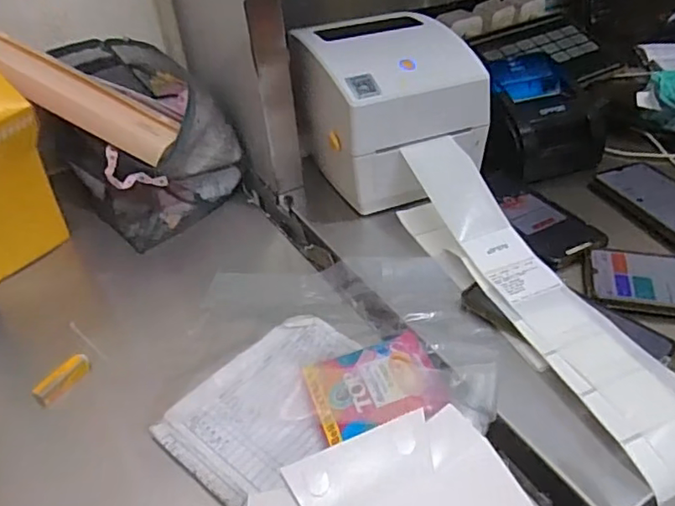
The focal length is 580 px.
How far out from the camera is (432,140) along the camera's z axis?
2.052 feet

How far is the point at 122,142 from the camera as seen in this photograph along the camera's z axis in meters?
0.629

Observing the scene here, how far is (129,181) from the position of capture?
657mm

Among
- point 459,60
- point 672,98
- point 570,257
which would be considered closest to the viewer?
point 570,257

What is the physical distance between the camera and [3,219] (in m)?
0.648

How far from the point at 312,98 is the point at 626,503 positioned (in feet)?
1.674

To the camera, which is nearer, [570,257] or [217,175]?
[570,257]

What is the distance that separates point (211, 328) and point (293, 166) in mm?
234

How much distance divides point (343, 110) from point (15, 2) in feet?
1.515

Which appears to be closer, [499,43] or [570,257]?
[570,257]

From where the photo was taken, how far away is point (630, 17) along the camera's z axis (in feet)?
3.617

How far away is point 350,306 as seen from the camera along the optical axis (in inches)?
22.65

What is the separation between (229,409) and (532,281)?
0.946ft

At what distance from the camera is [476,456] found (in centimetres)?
40.2

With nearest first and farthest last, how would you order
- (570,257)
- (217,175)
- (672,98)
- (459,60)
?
1. (570,257)
2. (459,60)
3. (217,175)
4. (672,98)

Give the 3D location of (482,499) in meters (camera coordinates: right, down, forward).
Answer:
(0.096, 0.163, 0.385)

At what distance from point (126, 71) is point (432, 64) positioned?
0.442 metres

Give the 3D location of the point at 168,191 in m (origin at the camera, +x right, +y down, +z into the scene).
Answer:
(-0.205, -0.076, 0.716)

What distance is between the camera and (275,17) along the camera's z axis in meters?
0.602

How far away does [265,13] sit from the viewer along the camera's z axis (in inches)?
23.36

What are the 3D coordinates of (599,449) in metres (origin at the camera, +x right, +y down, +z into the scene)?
(0.187, 0.139, 0.407)

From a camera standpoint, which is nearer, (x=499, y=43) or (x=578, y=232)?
(x=578, y=232)

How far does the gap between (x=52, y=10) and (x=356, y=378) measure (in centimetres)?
62.8
